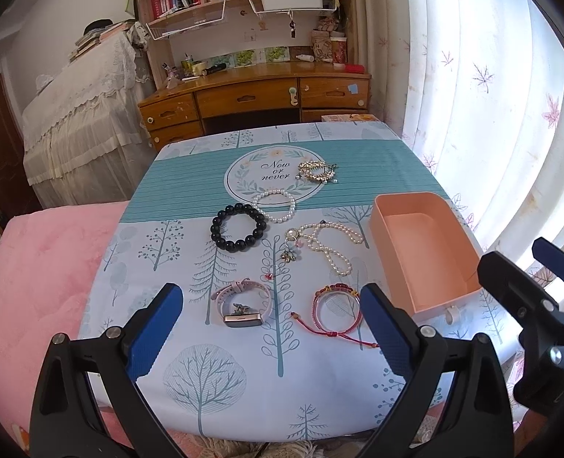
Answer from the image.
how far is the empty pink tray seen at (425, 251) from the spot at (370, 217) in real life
10.0cm
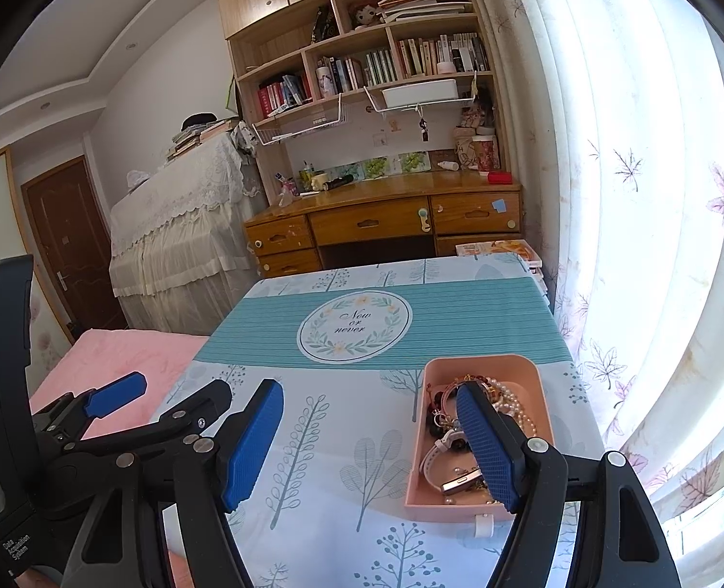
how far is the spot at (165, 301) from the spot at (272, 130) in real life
119.9cm
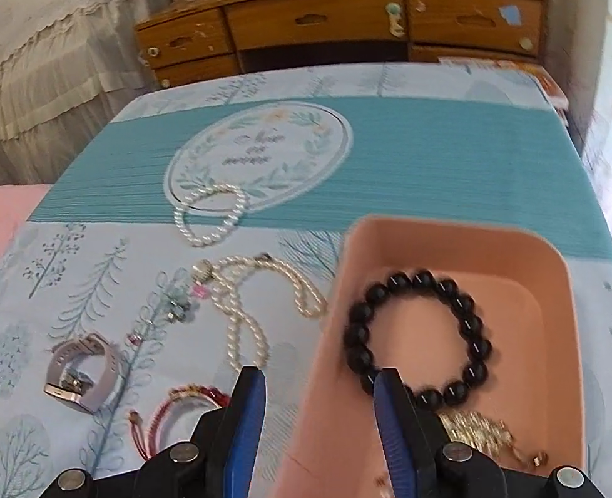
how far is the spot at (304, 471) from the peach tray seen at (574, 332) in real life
14.5cm
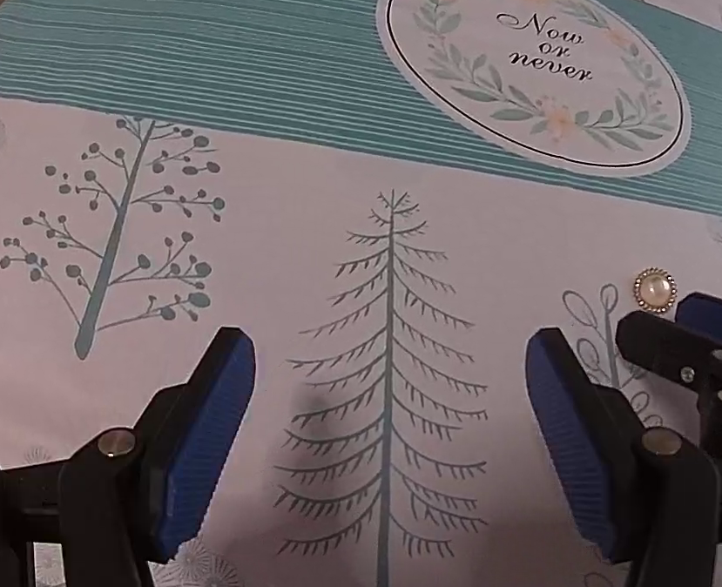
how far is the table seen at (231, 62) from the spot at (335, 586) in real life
22.0cm
